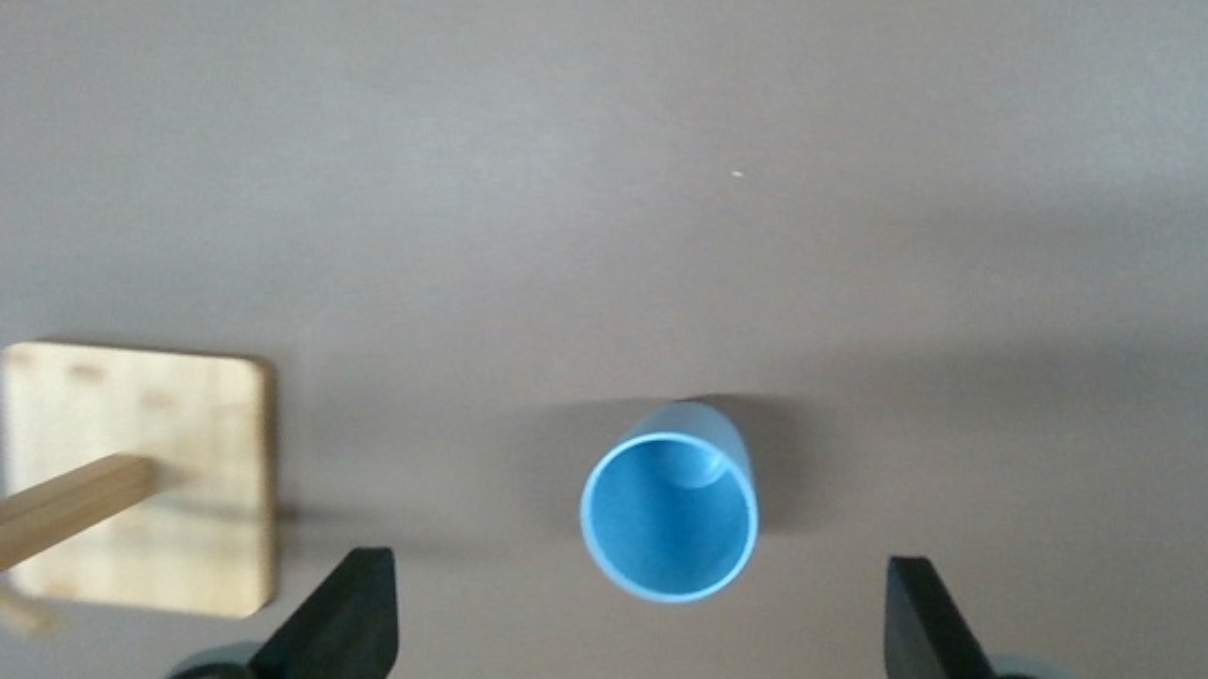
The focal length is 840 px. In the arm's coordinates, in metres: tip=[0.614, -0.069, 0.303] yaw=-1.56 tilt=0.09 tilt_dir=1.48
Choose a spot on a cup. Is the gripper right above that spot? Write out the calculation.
Cup: pixel (671, 508)
Going straight down, the gripper lands at: (724, 353)
Error right in the image ≈ -0.030 m
Error up in the image ≈ -0.083 m
Image right, in the arm's axes = (cos(yaw), sin(yaw)) = (cos(-1.56), sin(-1.56)) = (0.011, -1.000)
Image up, in the arm's axes = (-sin(yaw), cos(yaw)) = (1.000, 0.011)
Move = error right · image right + error up · image up = -0.030 · (0.011, -1.000) + (-0.083) · (1.000, 0.011) = (-0.083, 0.029) m
Target = tip + move = (0.614, -0.069) + (-0.083, 0.029) = (0.531, -0.040) m
Distance to move = √((-0.083)² + 0.029²) = 0.088 m
Lined up (within 0.02 m)? 0.088 ≥ 0.02, so no
